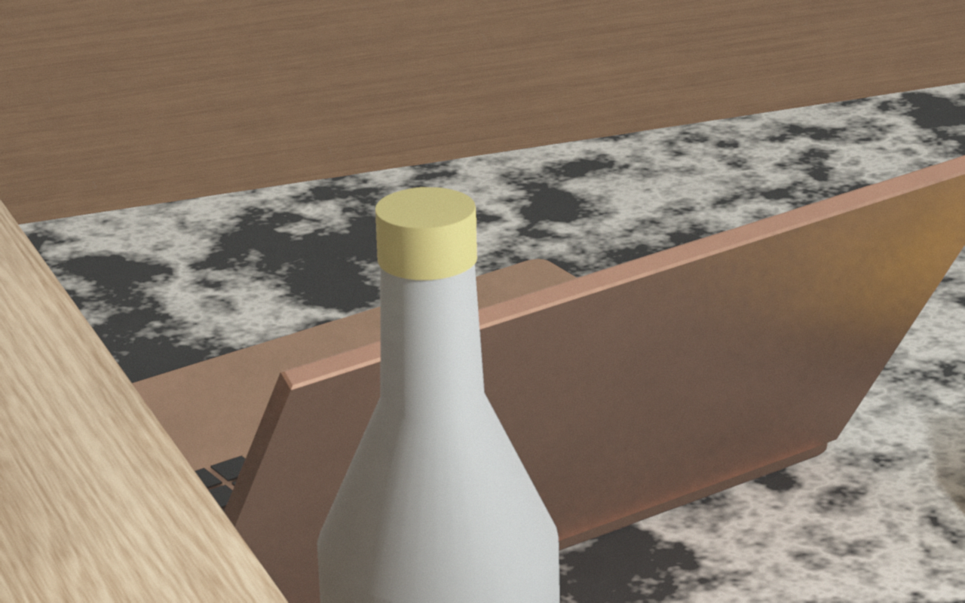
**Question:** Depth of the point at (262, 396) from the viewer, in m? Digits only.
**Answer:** 1.48

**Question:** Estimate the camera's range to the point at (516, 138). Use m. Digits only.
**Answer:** 3.70

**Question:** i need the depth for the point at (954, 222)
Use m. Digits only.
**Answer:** 1.30

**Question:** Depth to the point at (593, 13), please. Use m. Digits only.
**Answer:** 4.05

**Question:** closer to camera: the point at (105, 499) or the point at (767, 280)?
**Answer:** point at (105, 499)

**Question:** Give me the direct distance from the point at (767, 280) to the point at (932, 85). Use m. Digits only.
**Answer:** 2.60

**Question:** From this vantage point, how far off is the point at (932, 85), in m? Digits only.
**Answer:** 3.81

